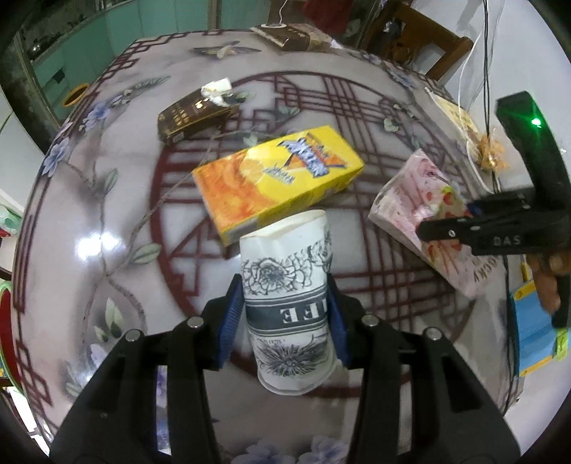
<question>Looking at this photo, would you say the round patterned table @ (107,232) is nearer to the camera than the brown box @ (196,116)? (yes/no)</question>
<answer>Yes.</answer>
<question>Check if the yellow drink carton @ (278,178) is closer to camera than the crushed white paper cup @ (287,296). (yes/no)</question>
<answer>No.</answer>
<question>Estimate the camera's range to the spot at (254,185). Answer in centimetres. Tell me briefly.</question>
<answer>Somewhere near 15.3 centimeters.</answer>
<question>What's the depth to the spot at (131,306), in centimetres? Answer in a sentence.</question>
<answer>It's 13.6 centimeters away.</answer>
<question>Is it the spot at (193,258) or the crumpled white tissue @ (216,91) that's farther from the camera? Answer in a sentence.</question>
<answer>The crumpled white tissue @ (216,91), it's more distant.</answer>
<question>If I drew a straight line from the yellow drink carton @ (278,178) to the spot at (399,300), how long would it be, in centimetres? Tell me briefly.</question>
<answer>Looks like 15.4 centimeters.</answer>
<question>how about the spot at (207,90), is it farther than 30 centimeters from the camera
(yes/no)</question>
<answer>No.</answer>
<question>Tell me how far into the scene the spot at (399,300) sits, measured from the camera. Answer in centimetres. Tell me briefly.</question>
<answer>17.6 centimeters or so.</answer>
